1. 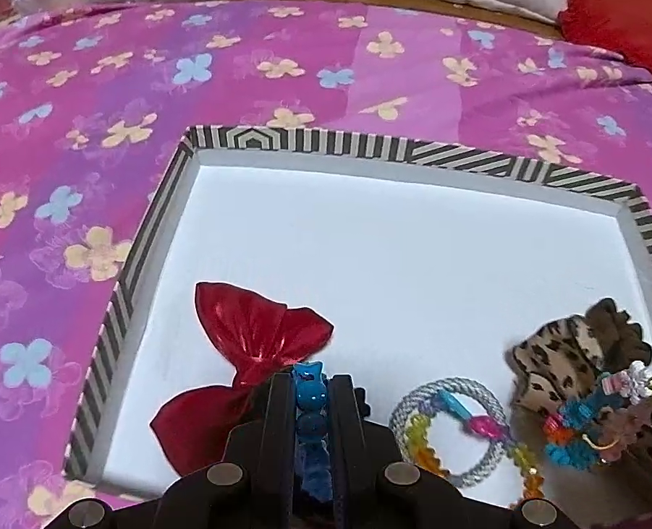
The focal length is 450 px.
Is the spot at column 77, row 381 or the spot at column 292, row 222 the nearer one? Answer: spot at column 77, row 381
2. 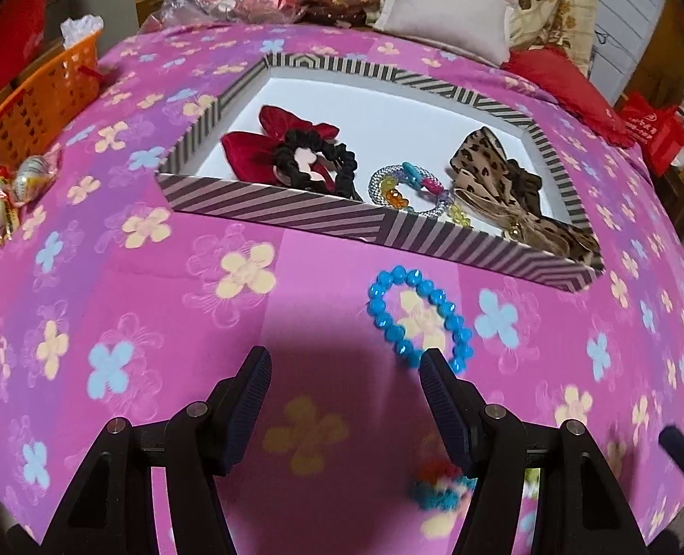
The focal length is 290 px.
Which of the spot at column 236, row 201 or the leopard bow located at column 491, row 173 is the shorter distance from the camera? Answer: spot at column 236, row 201
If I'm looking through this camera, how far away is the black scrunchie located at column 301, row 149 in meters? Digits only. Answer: 0.188
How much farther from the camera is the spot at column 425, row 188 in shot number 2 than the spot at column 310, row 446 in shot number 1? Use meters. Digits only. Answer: 0.083
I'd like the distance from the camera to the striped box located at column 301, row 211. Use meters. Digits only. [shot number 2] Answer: 0.166
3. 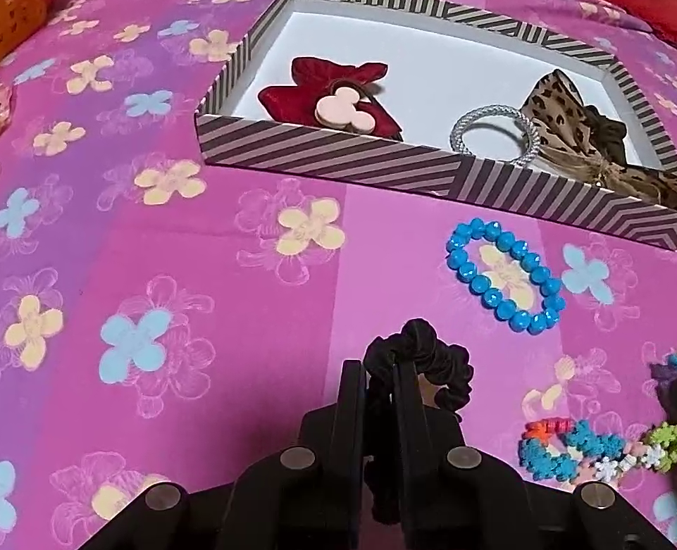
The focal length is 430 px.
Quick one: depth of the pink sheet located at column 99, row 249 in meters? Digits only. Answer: 0.210
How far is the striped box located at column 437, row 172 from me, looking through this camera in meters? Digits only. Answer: 0.225
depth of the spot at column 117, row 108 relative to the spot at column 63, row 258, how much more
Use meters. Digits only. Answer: 0.071
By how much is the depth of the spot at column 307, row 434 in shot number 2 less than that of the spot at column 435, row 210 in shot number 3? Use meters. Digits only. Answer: 0.111
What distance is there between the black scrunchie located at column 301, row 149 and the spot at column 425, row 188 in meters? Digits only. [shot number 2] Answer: 0.093
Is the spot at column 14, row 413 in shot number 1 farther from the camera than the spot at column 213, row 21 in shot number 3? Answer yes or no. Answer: No
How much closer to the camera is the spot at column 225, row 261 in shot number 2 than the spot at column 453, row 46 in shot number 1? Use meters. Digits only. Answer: 0.271
